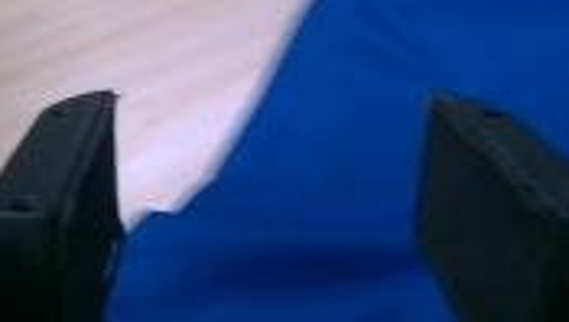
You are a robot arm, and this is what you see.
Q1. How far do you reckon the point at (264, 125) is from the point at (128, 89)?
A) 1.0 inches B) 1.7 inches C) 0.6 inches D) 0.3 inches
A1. B

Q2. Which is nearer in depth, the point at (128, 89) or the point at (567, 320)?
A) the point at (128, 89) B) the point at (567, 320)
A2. B

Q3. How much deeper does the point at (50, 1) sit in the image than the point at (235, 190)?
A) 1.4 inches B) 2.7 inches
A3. A

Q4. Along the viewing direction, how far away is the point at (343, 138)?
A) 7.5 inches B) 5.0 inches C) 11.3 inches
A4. A

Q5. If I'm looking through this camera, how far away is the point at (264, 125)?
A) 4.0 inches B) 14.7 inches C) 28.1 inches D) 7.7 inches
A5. D

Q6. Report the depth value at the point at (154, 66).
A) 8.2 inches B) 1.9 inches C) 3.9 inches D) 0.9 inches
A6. A

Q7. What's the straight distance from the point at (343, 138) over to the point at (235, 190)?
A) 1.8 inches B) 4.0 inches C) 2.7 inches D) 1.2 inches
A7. D

